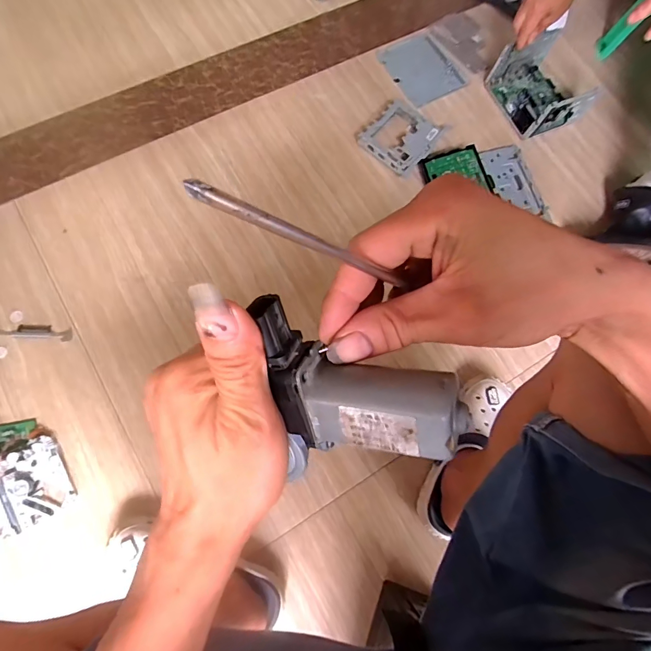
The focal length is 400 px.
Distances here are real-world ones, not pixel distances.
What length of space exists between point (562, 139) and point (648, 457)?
794 millimetres

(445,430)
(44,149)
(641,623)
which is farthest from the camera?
(44,149)

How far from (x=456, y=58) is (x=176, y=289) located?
79.9 cm

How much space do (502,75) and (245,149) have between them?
571 millimetres

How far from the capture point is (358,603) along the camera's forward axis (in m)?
0.630

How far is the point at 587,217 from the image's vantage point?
31.86 inches

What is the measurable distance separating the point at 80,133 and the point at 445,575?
974 millimetres

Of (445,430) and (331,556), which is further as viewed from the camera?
(331,556)

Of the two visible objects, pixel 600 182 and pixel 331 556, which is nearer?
pixel 331 556

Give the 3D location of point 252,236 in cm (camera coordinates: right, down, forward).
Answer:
(-14.0, -17.2, 76.9)

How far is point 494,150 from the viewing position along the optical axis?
0.829m

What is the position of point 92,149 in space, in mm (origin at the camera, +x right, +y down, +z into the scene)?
(-471, -355, 809)

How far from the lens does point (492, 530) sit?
1.208ft

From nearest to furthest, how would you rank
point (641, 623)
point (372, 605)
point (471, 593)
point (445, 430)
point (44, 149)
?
point (445, 430), point (641, 623), point (471, 593), point (372, 605), point (44, 149)

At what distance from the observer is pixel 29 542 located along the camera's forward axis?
60.9 centimetres

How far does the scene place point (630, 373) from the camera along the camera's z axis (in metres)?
0.215

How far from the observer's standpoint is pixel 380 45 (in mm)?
926

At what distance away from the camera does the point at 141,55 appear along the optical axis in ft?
2.861

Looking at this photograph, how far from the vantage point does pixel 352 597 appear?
24.83 inches

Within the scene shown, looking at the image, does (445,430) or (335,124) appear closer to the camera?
(445,430)

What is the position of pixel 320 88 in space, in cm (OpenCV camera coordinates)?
(-1.1, -51.4, 86.9)

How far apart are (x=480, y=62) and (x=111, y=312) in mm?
926

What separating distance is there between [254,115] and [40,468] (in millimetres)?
771
